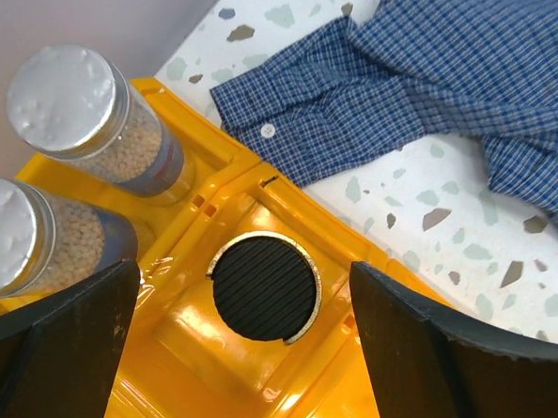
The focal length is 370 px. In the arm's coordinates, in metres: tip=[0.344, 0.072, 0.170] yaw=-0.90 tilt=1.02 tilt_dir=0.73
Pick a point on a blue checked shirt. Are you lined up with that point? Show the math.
Blue checked shirt: at (450, 56)
Going straight down, the gripper lands at: (243, 270)
Offset right in the picture ≈ 0.140 m
Offset up in the picture ≈ 0.158 m
Picture right, in the arm's axes = (cos(yaw), sin(yaw)) = (cos(-0.90), sin(-0.90)) = (0.622, -0.783)
Picture up, in the arm's axes = (-sin(yaw), cos(yaw)) = (0.783, 0.622)
Move = offset right * picture right + offset up * picture up = 0.140 * (0.622, -0.783) + 0.158 * (0.783, 0.622) = (0.211, -0.011) m
Goal = tip + move = (0.344, 0.072) + (0.211, -0.011) = (0.555, 0.061) m
Distance to move = sqrt(0.211^2 + (-0.011)^2) = 0.211 m
Lined up (within 0.02 m)? 0.211 >= 0.02, so no
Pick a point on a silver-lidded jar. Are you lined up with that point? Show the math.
Silver-lidded jar: at (74, 108)
Going straight down, the gripper lands at: (243, 270)
Offset right in the picture ≈ -0.083 m
Offset up in the picture ≈ 0.076 m
Picture right, in the arm's axes = (cos(yaw), sin(yaw)) = (cos(-0.90), sin(-0.90)) = (0.622, -0.783)
Picture up, in the arm's axes = (-sin(yaw), cos(yaw)) = (0.783, 0.622)
Move = offset right * picture right + offset up * picture up = -0.083 * (0.622, -0.783) + 0.076 * (0.783, 0.622) = (0.008, 0.112) m
Goal = tip + move = (0.344, 0.072) + (0.008, 0.112) = (0.352, 0.184) m
Distance to move = sqrt(0.008^2 + 0.112^2) = 0.112 m
Lined up (within 0.02 m)? 0.112 >= 0.02, so no
